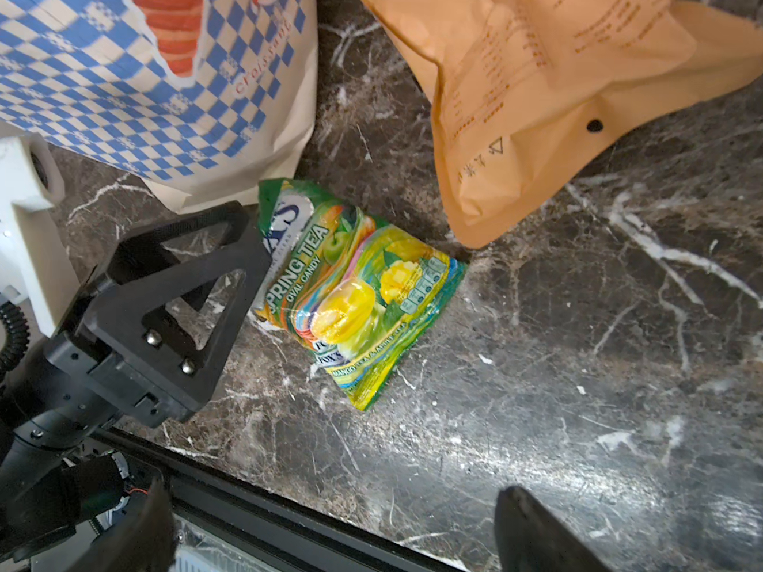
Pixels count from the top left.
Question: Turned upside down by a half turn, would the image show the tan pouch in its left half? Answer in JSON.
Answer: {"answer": "yes"}

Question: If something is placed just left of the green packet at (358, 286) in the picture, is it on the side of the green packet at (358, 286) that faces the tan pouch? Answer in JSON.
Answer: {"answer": "no"}

